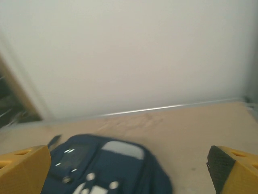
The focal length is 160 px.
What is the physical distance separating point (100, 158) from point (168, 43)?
0.440 m

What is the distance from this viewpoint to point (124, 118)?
2.084 ft

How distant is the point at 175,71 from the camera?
24.56 inches

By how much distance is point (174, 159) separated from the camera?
43.8cm

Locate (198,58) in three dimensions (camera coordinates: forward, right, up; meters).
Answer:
(0.586, 0.263, 0.141)

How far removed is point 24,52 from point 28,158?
0.717 m

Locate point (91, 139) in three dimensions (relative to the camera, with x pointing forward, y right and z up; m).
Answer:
(0.466, -0.108, -0.127)

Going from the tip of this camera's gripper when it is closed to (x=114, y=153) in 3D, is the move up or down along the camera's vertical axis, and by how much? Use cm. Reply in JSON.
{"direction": "down", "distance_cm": 10.9}

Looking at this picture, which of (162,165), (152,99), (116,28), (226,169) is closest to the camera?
(226,169)

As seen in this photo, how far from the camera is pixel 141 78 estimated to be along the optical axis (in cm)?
65.7

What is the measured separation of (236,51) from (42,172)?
0.671 metres

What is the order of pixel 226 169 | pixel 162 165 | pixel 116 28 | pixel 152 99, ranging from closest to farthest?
pixel 226 169 → pixel 162 165 → pixel 116 28 → pixel 152 99

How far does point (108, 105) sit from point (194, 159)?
0.445 m

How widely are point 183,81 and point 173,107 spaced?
0.383 feet

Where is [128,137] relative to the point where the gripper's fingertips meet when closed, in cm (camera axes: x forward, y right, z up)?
(44.9, 0.2, -10.9)

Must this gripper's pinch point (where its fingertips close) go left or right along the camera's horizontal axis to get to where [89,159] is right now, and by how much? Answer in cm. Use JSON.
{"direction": "left", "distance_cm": 10.0}

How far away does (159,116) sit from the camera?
0.594 meters

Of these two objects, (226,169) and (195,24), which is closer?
(226,169)

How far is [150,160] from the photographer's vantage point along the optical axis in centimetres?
37.7

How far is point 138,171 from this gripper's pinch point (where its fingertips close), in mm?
284

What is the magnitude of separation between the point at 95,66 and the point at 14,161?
60.2 cm

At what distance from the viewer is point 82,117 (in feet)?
2.308

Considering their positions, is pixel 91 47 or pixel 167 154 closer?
pixel 167 154

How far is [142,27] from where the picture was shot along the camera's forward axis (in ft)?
1.785

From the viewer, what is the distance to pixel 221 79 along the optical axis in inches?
24.61

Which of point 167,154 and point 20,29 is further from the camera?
point 20,29

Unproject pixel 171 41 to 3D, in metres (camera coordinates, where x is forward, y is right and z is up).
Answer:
(0.562, 0.153, 0.193)
